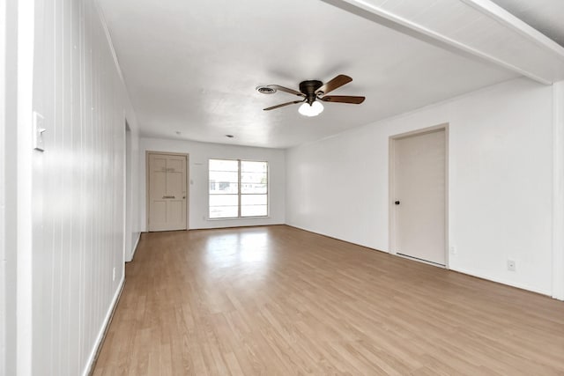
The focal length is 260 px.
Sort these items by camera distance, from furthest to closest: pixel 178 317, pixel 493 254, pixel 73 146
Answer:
pixel 493 254 > pixel 178 317 > pixel 73 146

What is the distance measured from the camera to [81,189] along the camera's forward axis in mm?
1499

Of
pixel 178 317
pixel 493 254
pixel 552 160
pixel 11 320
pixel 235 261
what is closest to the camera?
pixel 11 320

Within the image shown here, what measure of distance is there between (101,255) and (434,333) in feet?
8.86

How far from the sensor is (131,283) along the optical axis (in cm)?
324

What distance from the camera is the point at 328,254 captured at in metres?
4.72

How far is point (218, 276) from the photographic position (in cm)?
352

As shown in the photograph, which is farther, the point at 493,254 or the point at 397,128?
the point at 397,128

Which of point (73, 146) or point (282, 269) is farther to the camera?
point (282, 269)

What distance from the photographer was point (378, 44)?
2.37 m

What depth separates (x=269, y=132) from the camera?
5906 mm

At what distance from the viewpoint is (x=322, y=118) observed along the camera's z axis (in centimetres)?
482

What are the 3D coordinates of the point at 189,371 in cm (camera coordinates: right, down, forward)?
(-59, 118, 170)

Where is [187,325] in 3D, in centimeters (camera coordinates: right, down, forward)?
(-81, 117, 226)

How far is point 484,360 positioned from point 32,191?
268cm

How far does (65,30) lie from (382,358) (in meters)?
2.65

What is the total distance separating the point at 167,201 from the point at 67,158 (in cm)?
614

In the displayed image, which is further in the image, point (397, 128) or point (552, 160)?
point (397, 128)

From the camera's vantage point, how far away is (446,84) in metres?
3.29

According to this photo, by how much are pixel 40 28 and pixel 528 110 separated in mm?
4296

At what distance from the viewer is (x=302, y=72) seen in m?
2.91

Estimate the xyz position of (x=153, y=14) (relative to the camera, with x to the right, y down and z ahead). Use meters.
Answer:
(-0.96, -1.30, 1.97)

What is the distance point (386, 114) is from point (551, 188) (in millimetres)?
2405
